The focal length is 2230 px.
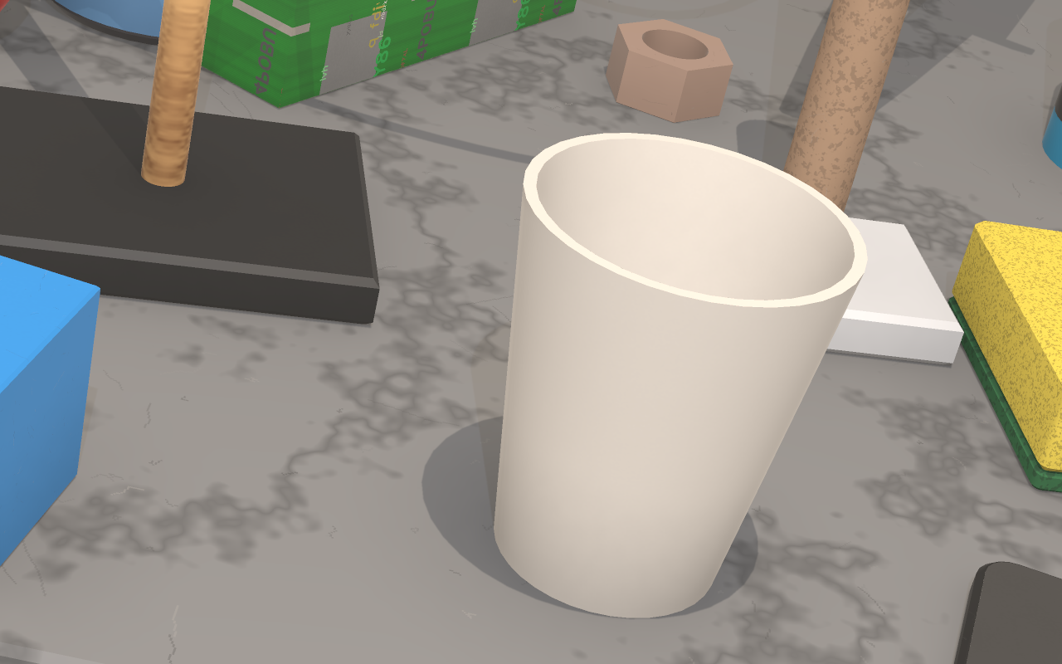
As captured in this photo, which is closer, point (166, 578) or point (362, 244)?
point (166, 578)

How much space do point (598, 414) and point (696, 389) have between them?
0.024 meters

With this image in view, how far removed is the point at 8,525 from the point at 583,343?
0.134 meters

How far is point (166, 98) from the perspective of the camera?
0.621 m

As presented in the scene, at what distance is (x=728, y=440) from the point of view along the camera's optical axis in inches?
19.68

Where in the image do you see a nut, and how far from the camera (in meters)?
[669,70], 0.776 meters

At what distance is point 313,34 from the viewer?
72.4cm

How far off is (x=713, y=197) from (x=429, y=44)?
26.1cm

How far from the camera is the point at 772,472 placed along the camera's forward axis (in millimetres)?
599

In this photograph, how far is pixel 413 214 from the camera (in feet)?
2.245

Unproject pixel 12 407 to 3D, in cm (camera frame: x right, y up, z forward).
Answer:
(-11.0, -1.6, 47.3)

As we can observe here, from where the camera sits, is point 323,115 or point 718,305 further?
point 323,115

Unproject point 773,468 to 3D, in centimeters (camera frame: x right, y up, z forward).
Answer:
(6.5, -3.7, 60.1)

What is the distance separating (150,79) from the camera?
728 millimetres

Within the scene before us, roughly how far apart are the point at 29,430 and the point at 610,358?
0.128 meters

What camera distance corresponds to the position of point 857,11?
0.631m

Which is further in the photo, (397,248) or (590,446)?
(397,248)

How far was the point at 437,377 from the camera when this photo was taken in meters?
0.606
